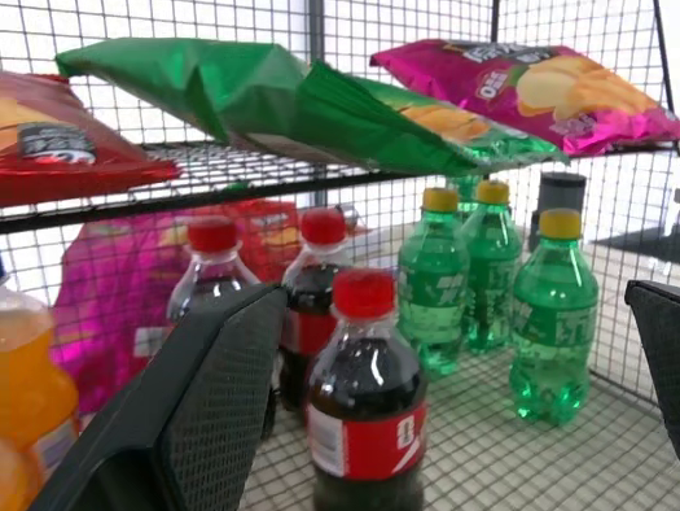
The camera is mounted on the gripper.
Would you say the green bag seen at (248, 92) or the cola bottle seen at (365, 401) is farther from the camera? cola bottle
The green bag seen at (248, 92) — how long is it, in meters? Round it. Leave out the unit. 0.25
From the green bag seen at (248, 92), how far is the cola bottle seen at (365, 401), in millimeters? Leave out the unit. 144
